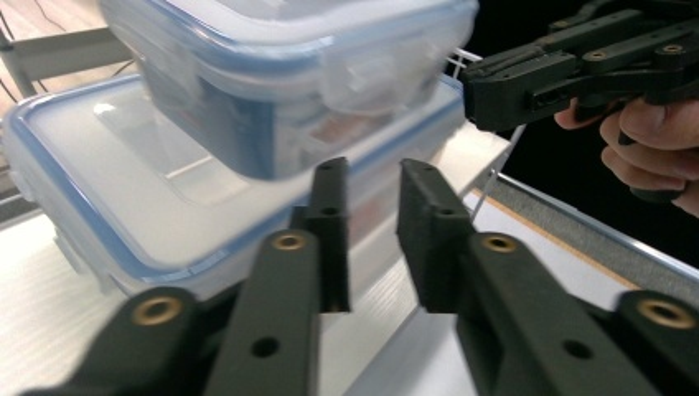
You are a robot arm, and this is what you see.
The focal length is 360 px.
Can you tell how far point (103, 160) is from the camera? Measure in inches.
~5.2 inches

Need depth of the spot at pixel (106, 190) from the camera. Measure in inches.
~4.8 inches

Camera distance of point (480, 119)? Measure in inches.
~6.3 inches

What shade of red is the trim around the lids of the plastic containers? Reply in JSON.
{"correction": "The trim is not red.", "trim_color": "blue"}

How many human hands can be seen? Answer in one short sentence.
One human hand can be seen.

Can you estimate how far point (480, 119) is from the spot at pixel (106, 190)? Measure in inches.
~5.9 inches

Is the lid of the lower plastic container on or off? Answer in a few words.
The lid is on.

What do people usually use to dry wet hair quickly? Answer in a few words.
A hair dryer.

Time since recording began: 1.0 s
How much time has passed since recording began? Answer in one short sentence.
1.0 s has passed since recording began.

